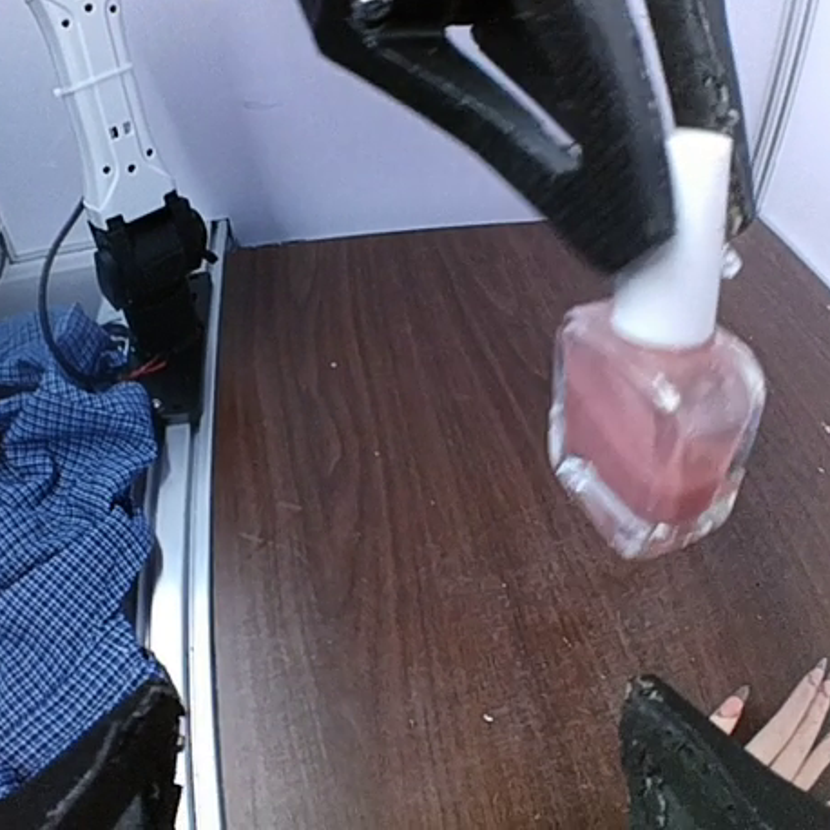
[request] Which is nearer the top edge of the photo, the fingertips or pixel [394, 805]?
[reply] the fingertips
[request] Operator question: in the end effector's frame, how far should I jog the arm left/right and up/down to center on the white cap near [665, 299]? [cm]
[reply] right 3.6 centimeters, up 6.7 centimeters
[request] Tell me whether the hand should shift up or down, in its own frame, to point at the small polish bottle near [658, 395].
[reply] up
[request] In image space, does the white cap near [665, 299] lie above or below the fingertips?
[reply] above
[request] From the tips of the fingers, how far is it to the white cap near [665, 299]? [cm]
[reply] approx. 7.7 centimeters
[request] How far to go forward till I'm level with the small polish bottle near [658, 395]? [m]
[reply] approx. 0.011 meters
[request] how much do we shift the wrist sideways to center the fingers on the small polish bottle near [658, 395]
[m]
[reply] right 0.036 meters
